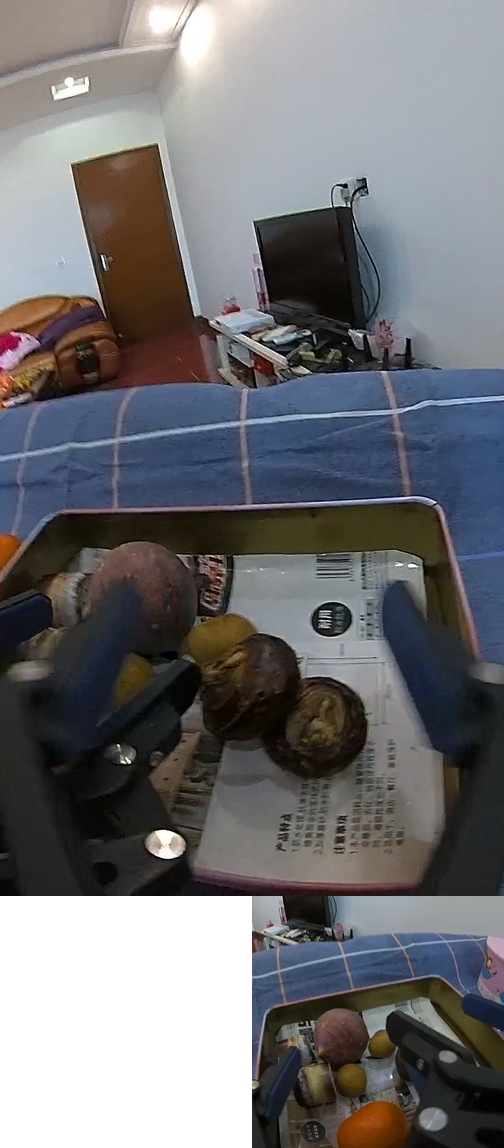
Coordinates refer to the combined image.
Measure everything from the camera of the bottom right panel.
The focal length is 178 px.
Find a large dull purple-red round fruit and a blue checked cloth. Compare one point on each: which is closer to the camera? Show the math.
Large dull purple-red round fruit: pixel (340, 1038), depth ≈ 13.4 cm
Blue checked cloth: pixel (314, 978), depth ≈ 22.5 cm
Compare the depths: 13.4 < 22.5
Closer to the camera: large dull purple-red round fruit
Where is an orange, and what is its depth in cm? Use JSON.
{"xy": [372, 1130], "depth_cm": 8.1}
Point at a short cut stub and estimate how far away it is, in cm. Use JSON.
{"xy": [315, 1084], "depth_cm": 11.5}
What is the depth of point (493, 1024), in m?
0.103
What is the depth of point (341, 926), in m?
1.331
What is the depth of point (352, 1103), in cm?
13.1
